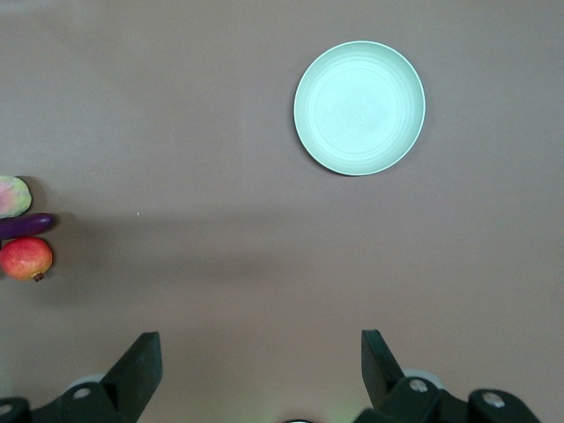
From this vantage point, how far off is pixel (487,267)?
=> The distance from the camera to pixel (487,267) is 63.6 centimeters.
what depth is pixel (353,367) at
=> Measured from the camera, pixel (353,367) is 67.9 centimeters away.
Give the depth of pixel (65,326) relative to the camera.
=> The estimated depth of pixel (65,326) from the camera is 69.4 centimeters.
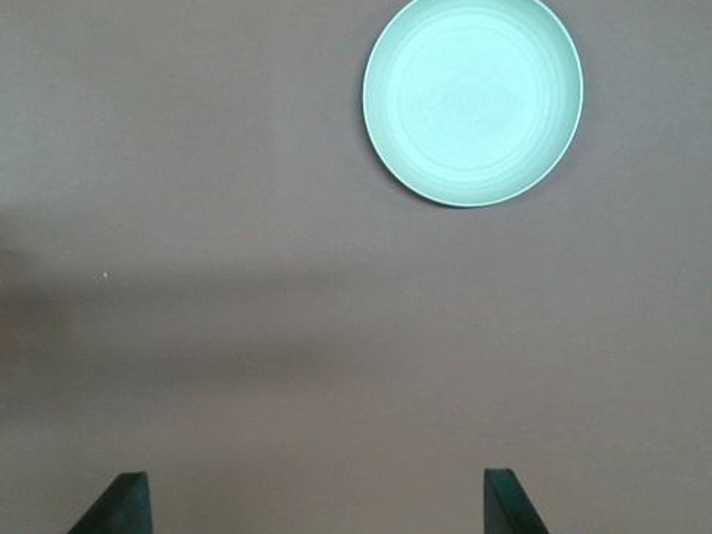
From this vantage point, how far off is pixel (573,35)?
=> The distance from the camera to pixel (573,35) is 58.7 centimeters.
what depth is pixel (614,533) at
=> Measured from the camera, pixel (614,533) is 66.7 centimeters away.
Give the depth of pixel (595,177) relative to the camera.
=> The estimated depth of pixel (595,177) from the camera is 60.7 centimeters.
